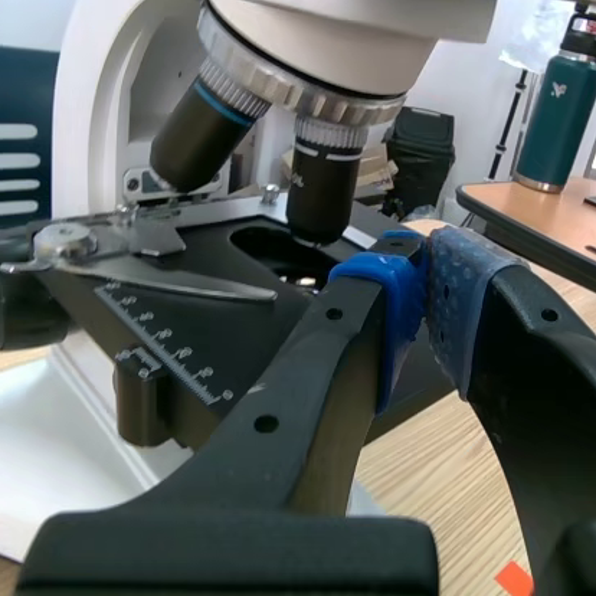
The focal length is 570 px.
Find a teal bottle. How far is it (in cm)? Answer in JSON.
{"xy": [575, 74], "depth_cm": 97.6}
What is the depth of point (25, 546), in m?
0.240
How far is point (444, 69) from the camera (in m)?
2.273
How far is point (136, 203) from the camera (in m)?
0.240
